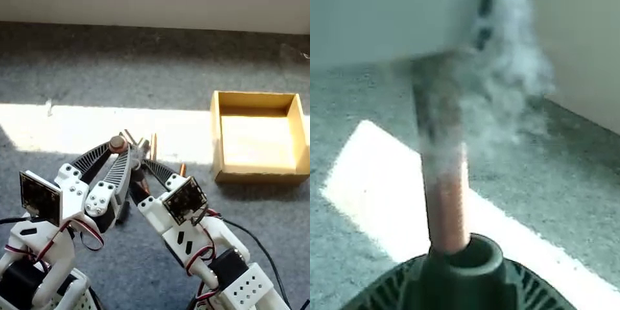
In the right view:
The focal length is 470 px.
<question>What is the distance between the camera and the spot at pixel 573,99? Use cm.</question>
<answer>52.9 cm</answer>
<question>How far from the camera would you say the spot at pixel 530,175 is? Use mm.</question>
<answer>411 mm</answer>
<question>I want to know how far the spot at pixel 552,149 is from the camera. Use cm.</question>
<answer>45.2 cm</answer>
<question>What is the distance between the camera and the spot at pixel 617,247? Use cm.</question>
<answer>34.3 cm</answer>
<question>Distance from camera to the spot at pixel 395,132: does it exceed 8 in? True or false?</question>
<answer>True</answer>
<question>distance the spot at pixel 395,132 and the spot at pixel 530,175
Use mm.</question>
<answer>131 mm</answer>
